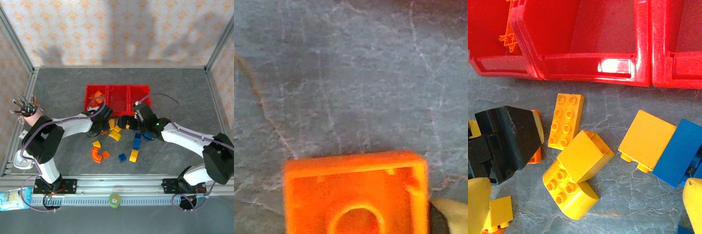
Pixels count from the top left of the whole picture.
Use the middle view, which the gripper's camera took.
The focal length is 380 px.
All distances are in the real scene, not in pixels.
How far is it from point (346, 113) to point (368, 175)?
1.8cm

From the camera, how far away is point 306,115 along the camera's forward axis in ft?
0.312

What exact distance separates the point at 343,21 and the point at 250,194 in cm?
4.9

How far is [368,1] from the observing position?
94 mm

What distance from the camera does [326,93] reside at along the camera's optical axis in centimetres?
9.5

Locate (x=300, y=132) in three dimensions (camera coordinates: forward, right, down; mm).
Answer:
(96, -13, 4)

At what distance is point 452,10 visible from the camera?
0.326 ft

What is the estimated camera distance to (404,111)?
101 mm

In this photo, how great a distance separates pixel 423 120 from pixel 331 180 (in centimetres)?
3.1

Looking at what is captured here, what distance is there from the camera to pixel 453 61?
101mm

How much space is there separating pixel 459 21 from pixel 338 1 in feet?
0.106

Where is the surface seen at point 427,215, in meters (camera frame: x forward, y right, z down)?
(0.097, 0.018, 0.023)

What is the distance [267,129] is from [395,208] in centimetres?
3.5

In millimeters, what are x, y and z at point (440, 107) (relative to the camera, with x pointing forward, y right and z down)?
(103, 23, -3)

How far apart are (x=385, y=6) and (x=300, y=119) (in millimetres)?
36

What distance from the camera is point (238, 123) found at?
92 mm

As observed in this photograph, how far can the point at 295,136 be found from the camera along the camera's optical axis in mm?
95

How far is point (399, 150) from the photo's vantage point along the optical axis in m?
0.101
